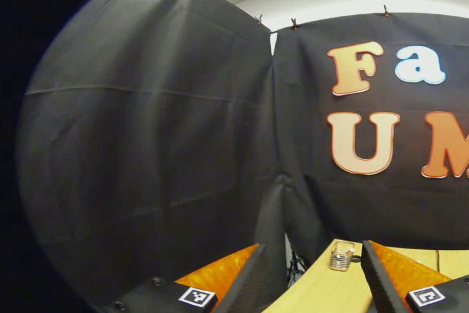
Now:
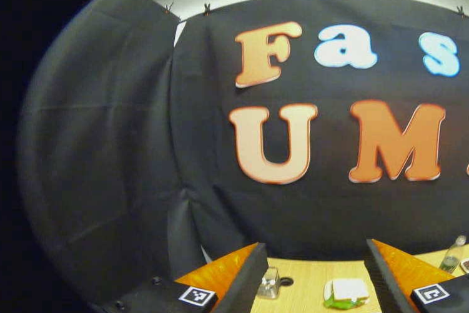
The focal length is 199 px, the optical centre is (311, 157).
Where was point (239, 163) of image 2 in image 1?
[333, 156]
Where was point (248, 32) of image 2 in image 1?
[338, 48]
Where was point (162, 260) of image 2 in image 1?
[250, 233]
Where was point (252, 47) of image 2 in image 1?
[344, 62]
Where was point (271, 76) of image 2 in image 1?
[362, 88]
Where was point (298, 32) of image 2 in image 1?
[380, 51]
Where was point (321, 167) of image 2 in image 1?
[400, 163]
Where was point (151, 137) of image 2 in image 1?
[258, 130]
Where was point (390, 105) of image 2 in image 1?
[456, 116]
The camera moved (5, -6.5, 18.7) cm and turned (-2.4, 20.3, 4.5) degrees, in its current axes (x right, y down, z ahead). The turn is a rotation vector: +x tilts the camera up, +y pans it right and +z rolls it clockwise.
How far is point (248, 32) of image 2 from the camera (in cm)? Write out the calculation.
Same point in image 1: (338, 48)
Lens distortion: too large to triangulate
Depth by eye ≈ 66.0 cm
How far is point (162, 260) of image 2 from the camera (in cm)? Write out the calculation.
Same point in image 1: (250, 233)
Lens distortion: too large to triangulate
Depth by eye ≈ 51.3 cm
